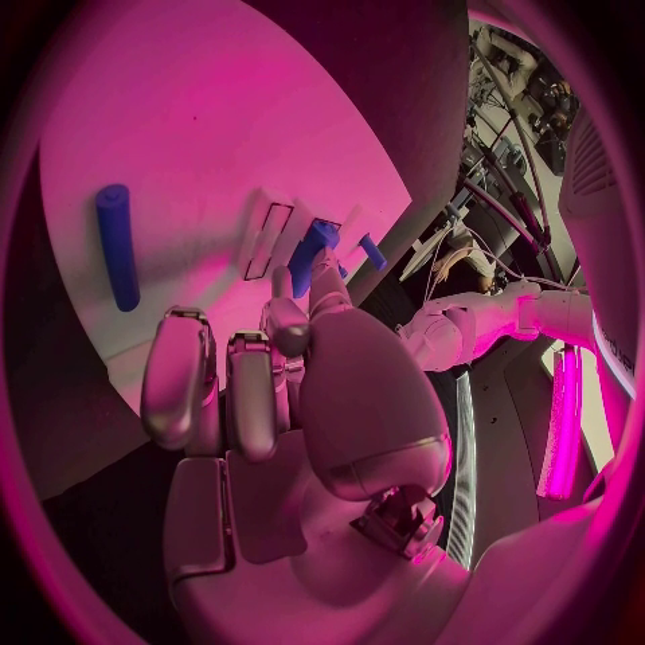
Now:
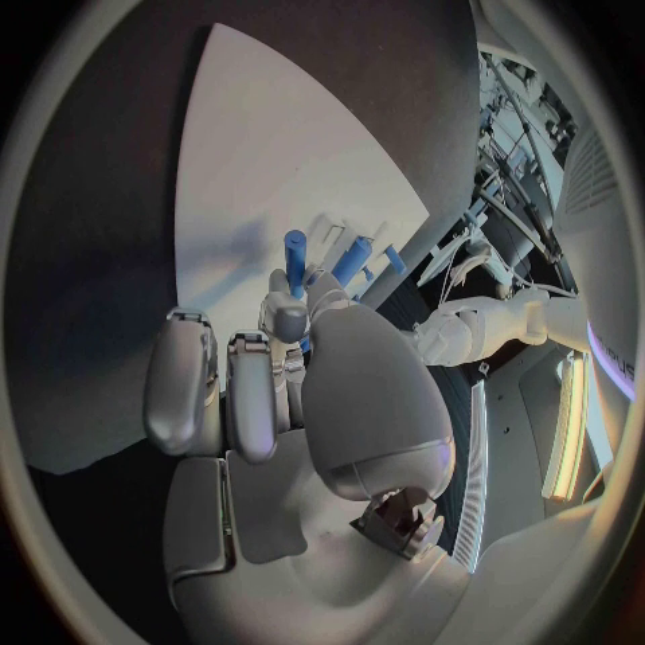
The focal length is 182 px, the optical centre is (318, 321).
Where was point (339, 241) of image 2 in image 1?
[288, 225]
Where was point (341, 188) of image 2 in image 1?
[286, 151]
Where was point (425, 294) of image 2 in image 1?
[408, 290]
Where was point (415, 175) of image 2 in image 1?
[395, 146]
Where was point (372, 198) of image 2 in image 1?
[337, 169]
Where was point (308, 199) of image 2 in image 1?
[233, 168]
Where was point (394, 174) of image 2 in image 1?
[365, 138]
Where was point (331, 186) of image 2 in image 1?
[268, 147]
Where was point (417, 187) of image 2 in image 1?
[397, 163]
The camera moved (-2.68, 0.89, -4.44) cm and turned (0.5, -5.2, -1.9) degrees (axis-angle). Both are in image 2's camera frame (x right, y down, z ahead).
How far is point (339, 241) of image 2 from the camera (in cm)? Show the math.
Same point in image 1: (288, 225)
Lens distortion: too large to triangulate
Depth by eye ≈ 16.5 cm
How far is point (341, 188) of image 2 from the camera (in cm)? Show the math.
Same point in image 1: (286, 151)
Lens distortion: too large to triangulate
Depth by eye ≈ 13.2 cm
